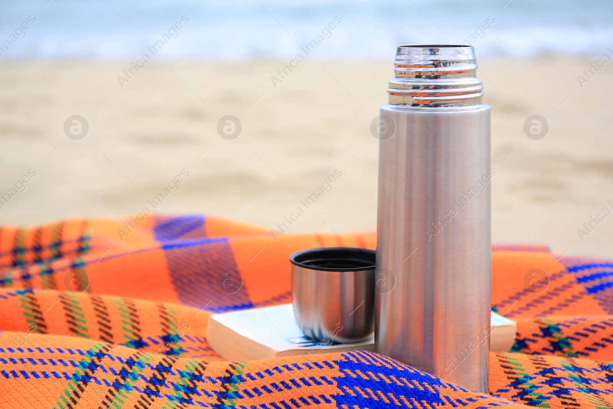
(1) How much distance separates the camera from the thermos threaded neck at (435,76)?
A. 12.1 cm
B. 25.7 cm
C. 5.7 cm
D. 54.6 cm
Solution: D
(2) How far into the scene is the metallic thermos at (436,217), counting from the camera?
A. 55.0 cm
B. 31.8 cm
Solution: A
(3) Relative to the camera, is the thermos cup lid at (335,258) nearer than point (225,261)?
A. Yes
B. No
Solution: A
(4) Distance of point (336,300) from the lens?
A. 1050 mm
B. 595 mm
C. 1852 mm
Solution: B
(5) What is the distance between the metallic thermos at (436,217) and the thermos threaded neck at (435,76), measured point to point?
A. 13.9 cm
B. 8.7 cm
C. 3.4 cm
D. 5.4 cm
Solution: B
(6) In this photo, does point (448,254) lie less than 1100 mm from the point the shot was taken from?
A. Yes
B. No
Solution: A
